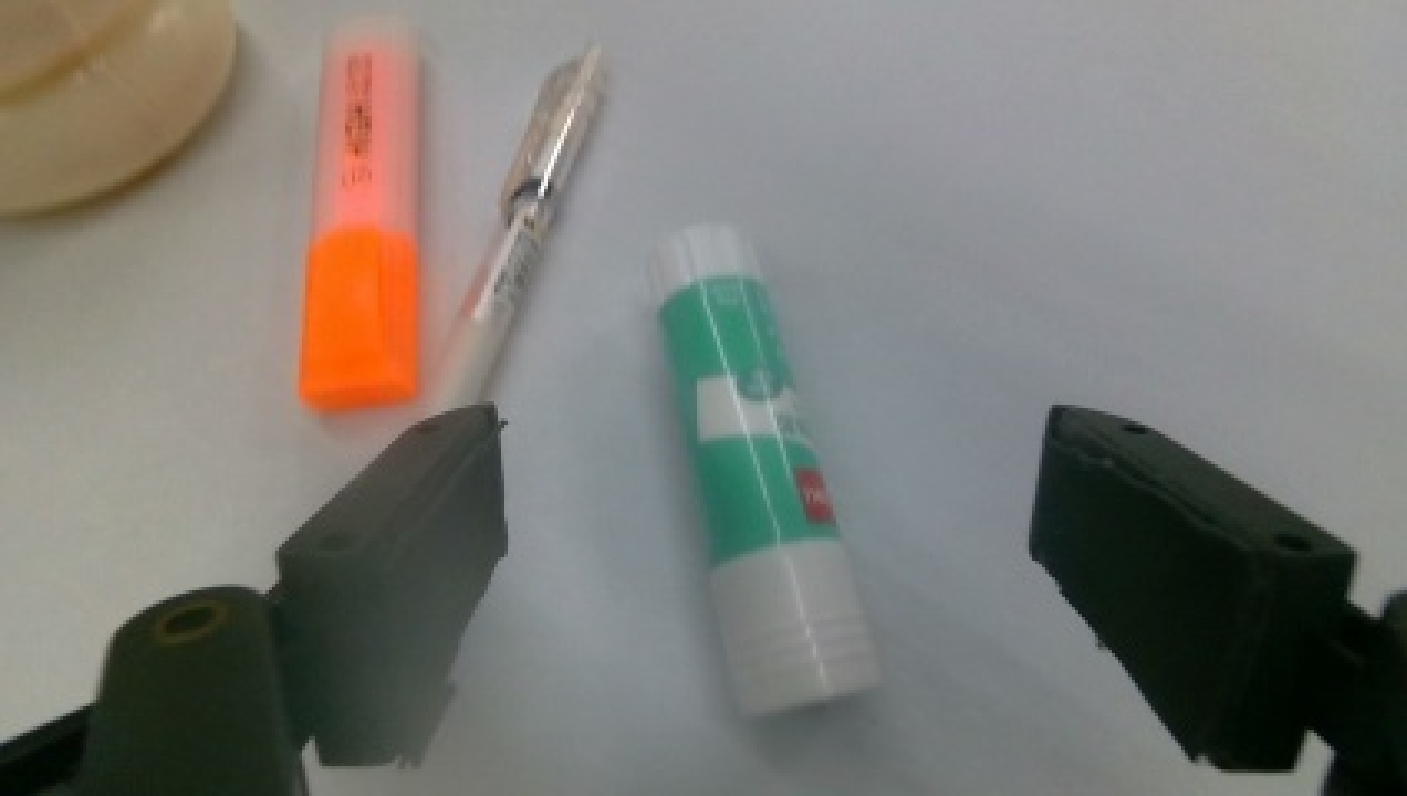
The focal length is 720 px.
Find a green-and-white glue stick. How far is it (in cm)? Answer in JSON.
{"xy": [761, 465], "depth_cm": 13.0}
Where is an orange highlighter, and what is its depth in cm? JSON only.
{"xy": [360, 250], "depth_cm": 16.4}
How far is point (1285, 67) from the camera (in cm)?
20.3
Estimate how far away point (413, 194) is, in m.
0.179
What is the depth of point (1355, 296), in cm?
17.1
